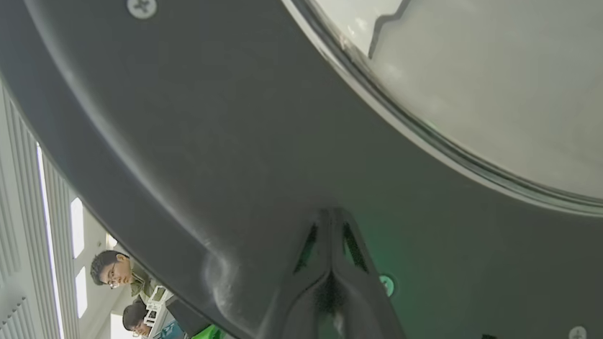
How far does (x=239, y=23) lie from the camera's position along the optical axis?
0.101 metres

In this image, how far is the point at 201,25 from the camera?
0.098 metres

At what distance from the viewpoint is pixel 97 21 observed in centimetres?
9.4

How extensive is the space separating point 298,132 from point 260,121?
0.037ft

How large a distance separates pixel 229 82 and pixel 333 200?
0.045 meters

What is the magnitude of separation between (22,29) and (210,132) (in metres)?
0.058

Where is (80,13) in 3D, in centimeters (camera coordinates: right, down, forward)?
(-5.9, -4.2, 9.4)

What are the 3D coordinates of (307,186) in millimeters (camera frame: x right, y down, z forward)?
(2, 5, 104)

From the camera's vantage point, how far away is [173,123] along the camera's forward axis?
0.099 metres

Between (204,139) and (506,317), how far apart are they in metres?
0.114

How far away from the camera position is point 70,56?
97mm

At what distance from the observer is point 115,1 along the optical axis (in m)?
0.094

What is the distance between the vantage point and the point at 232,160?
102 millimetres

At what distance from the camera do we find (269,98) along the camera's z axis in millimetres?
102

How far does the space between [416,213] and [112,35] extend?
0.336 ft

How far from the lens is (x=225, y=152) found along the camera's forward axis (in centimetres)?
10.1

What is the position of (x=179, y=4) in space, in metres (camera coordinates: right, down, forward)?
(-0.033, -0.045, 0.097)
